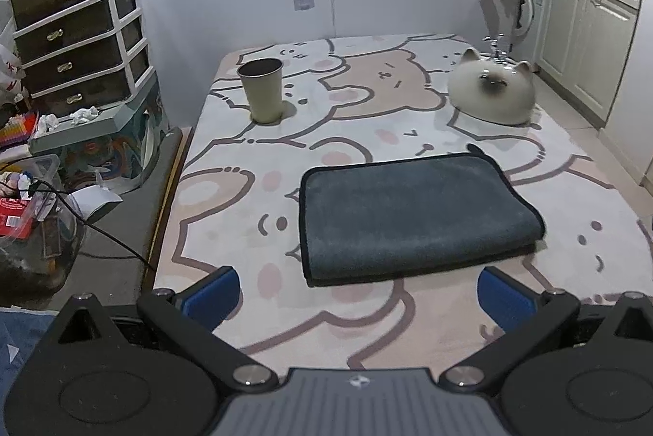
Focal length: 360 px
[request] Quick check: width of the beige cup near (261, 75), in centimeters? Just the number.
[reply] 6.7
